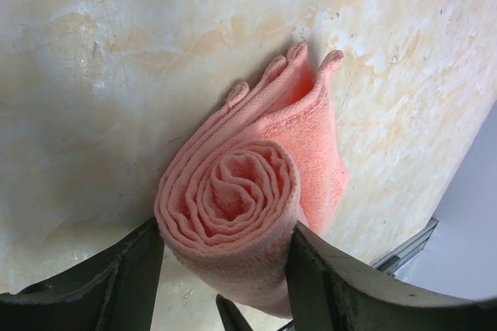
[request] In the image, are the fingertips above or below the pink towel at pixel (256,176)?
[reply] Below.
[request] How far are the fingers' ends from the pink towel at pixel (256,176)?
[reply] 0.032 metres.
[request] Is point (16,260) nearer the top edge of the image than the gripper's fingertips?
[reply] No.
